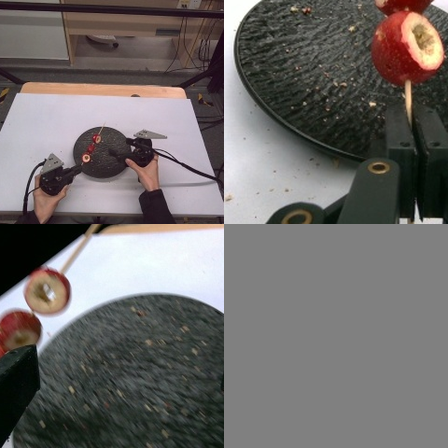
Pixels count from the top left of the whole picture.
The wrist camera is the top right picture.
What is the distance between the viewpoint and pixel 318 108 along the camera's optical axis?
0.16 metres

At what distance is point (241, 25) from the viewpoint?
0.626 ft

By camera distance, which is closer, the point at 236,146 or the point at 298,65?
the point at 236,146

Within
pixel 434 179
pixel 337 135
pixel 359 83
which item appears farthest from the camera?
pixel 359 83

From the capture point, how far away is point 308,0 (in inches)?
9.30

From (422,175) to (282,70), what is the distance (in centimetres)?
13.0

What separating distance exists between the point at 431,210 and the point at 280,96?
4.39 inches

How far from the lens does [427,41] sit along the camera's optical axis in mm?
86

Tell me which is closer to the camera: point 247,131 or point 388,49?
point 388,49

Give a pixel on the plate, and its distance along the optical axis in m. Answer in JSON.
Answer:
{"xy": [308, 76], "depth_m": 0.184}

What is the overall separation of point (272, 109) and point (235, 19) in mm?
126

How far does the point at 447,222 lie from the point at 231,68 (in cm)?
17.5

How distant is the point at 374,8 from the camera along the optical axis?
252 millimetres

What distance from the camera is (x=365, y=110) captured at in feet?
0.56

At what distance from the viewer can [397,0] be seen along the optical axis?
0.09 meters

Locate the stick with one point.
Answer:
(406, 95)

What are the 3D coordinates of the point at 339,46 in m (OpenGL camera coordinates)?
(0.004, 0.053, -0.213)

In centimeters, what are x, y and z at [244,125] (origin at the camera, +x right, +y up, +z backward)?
(-5.3, -0.8, -16.8)

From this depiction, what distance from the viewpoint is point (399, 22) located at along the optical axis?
0.275 ft
